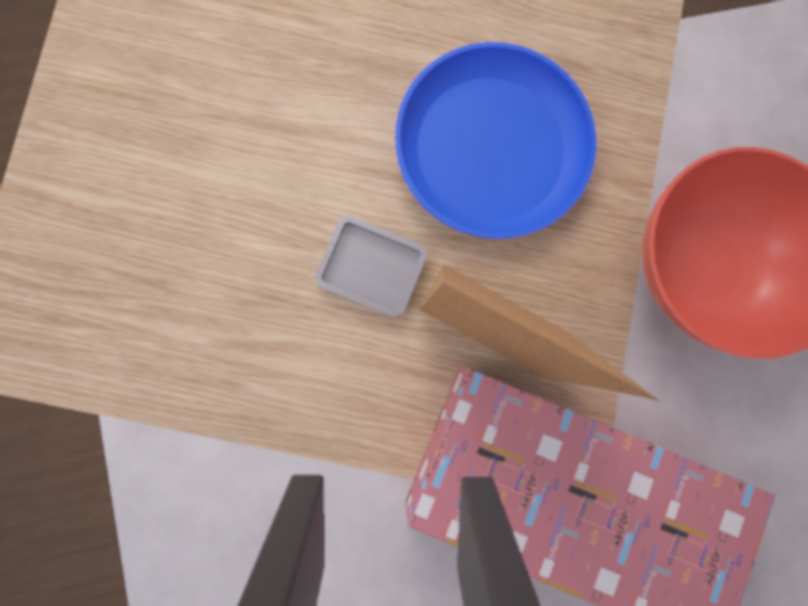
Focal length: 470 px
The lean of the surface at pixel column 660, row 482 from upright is 90 deg.
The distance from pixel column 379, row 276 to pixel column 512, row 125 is 0.163 metres.
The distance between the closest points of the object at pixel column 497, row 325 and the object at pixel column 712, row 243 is 0.061 metres.
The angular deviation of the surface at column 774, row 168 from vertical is 16 deg.
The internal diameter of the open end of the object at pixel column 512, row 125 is 0.147 metres.
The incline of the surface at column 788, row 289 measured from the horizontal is 52 deg.
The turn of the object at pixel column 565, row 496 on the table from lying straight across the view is 22 deg.
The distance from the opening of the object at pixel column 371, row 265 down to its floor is 0.008 metres.
